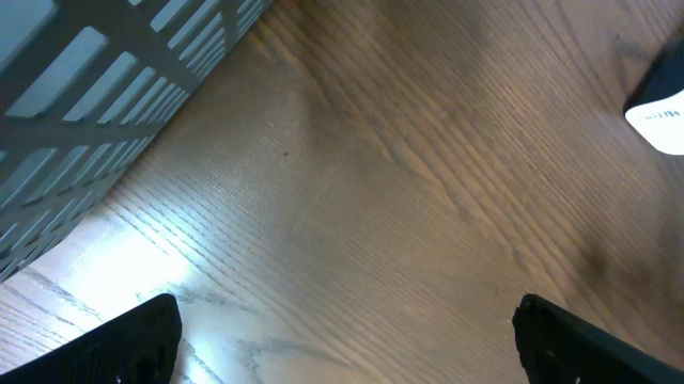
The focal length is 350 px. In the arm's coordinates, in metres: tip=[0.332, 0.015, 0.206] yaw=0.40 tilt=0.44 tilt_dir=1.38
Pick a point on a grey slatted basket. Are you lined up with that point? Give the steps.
Grey slatted basket: pixel (108, 60)
Where the gripper would land: (280, 207)
Offset right in the picture ≈ -0.068 m
Offset up in the picture ≈ 0.073 m
Picture right, in the arm's axes = (cos(yaw), sin(yaw)) = (cos(0.40), sin(0.40)) = (0.921, 0.389)
Picture up, in the arm's axes = (-sin(yaw), cos(yaw)) = (-0.389, 0.921)
Move = offset right × picture right + offset up × picture up = -0.068 × (0.921, 0.389) + 0.073 × (-0.389, 0.921) = (-0.091, 0.041) m
Goal = tip + move = (0.332, 0.015) + (-0.091, 0.041) = (0.241, 0.056) m
Distance to move = √((-0.091)² + 0.041²) = 0.100 m
Lined up (within 0.02 m)? 0.100 ≥ 0.02, so no
